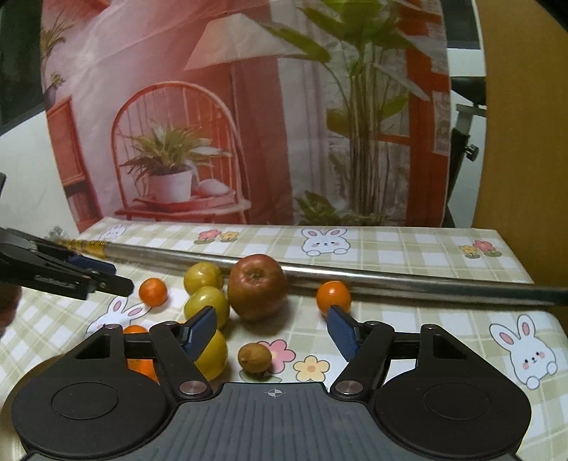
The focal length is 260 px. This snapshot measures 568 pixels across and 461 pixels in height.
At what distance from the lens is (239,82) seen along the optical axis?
20.49 inches

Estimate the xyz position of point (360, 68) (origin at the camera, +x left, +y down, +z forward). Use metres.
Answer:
(-0.185, -0.388, 0.457)

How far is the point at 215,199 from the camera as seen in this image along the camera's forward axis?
69.5 centimetres

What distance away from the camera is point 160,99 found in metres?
0.562

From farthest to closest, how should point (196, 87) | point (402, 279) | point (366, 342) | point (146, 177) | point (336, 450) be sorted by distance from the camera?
point (146, 177) → point (196, 87) → point (402, 279) → point (366, 342) → point (336, 450)

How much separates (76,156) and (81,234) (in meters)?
0.346

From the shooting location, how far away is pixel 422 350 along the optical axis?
69 mm

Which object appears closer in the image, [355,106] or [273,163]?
[355,106]

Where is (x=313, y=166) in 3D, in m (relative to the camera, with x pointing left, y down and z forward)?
(-0.093, -0.194, 0.601)

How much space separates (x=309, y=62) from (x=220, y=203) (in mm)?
427

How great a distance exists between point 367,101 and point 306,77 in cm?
14.4

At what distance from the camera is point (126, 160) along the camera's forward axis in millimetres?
671

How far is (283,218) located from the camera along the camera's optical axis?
2.272 feet

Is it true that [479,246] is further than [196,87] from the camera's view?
No

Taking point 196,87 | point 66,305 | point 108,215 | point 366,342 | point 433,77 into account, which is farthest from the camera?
point 108,215

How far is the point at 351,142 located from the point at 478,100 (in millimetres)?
477

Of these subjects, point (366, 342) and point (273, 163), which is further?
point (273, 163)

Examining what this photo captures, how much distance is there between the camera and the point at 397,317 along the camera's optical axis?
0.820 feet

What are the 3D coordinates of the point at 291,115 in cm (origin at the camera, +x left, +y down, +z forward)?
(-3.8, -30.0, 54.7)

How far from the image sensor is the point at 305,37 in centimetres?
44.0

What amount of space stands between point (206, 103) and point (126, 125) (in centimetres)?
26.2

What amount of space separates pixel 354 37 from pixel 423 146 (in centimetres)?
29.5

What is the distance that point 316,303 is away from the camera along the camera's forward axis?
26.8 cm
